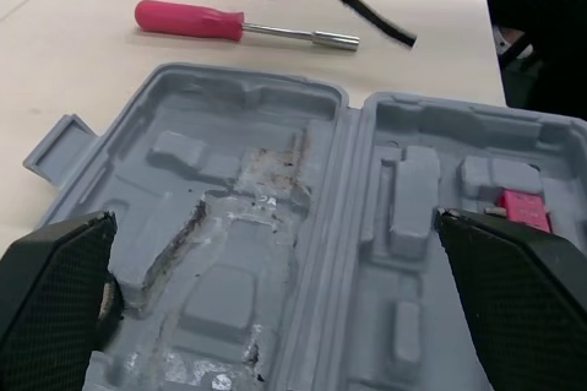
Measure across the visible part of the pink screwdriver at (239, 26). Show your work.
True size ~ 17.3 cm
Opposite edges: (134, 14), (360, 41)
Apparent size = sqrt((360 - 134)**2 + (41 - 14)**2) = 228 px
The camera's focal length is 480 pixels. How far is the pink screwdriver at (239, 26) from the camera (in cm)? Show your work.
Distance from the camera = focal length * true size / apparent size = 480 * 17.3 / 228 = 36.4 cm
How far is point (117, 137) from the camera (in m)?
0.254
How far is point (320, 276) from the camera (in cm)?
19.1
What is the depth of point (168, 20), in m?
0.370
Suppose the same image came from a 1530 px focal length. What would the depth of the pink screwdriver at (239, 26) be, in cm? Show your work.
Distance from the camera = focal length * true size / apparent size = 1530 * 17.3 / 228 = 116.1 cm
